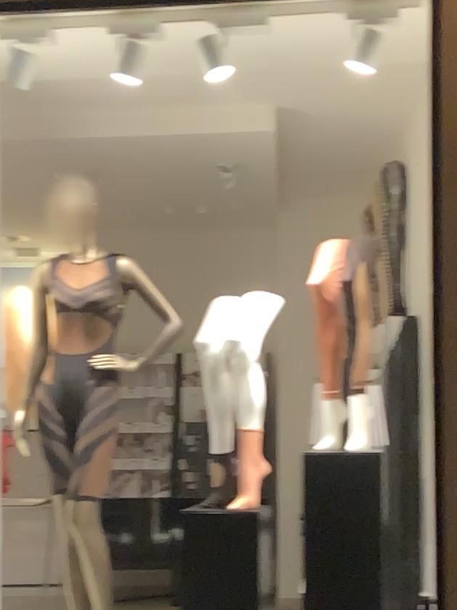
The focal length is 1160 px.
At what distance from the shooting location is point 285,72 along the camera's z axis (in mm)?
4602

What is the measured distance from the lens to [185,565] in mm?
3915

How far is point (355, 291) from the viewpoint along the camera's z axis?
409 cm

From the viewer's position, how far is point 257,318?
13.6 ft

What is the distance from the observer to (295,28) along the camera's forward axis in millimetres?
3941

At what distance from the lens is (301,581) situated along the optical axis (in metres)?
3.81

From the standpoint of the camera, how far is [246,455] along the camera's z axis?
4.02 m

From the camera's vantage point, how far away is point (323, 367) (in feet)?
13.4

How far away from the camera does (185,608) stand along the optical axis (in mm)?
3900
